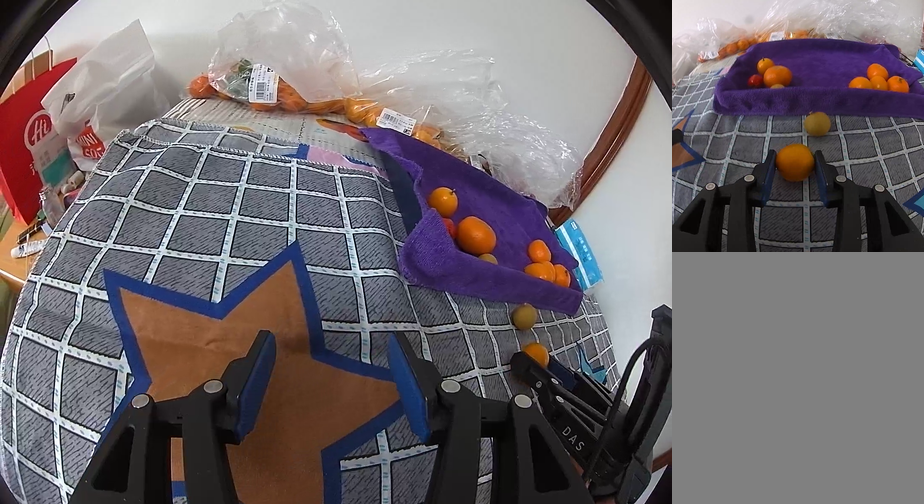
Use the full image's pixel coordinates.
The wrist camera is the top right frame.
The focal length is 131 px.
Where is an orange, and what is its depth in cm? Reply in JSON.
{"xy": [794, 161], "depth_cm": 10.0}
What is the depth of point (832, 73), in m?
0.214
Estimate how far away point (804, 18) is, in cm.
30.5
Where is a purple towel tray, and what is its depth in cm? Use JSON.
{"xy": [820, 103], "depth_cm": 14.7}
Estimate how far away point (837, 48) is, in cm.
26.6
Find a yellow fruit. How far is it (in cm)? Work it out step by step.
Position in the image: (817, 123)
Edge pixels: (804, 126), (830, 122)
Apparent size = √((830 - 804)² + (126 - 122)²) = 26 px
True size ≈ 2.8 cm
Distance from the camera = focal length · true size / apparent size = 131 · 2.8 / 26 = 14.1 cm
